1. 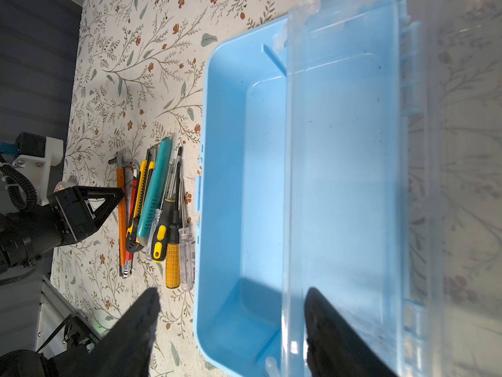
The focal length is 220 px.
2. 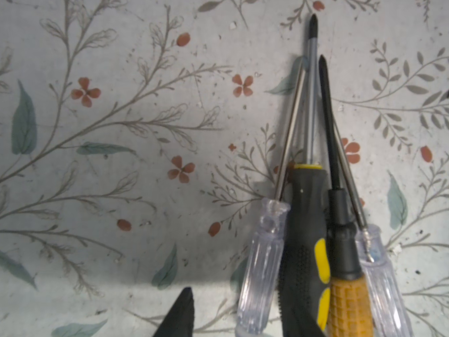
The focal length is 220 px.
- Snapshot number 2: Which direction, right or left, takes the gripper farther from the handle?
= left
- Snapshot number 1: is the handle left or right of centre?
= left
